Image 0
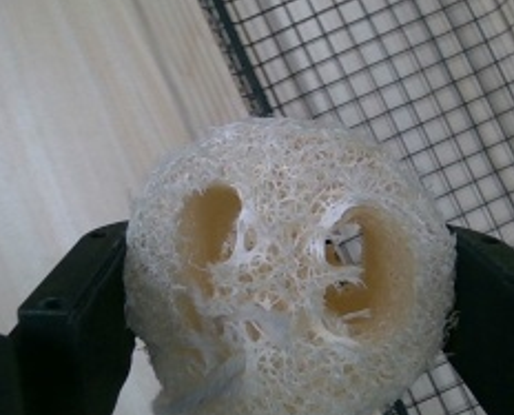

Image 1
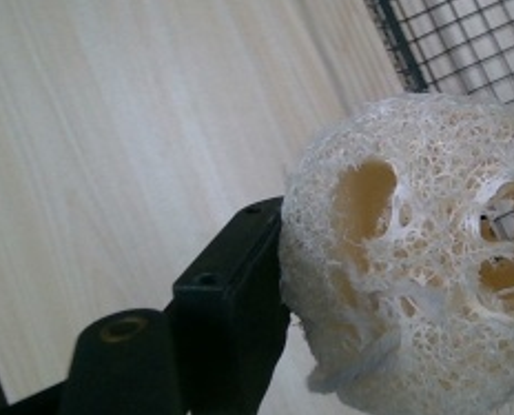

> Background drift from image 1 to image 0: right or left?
left
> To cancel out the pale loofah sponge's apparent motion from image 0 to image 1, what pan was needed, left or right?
right
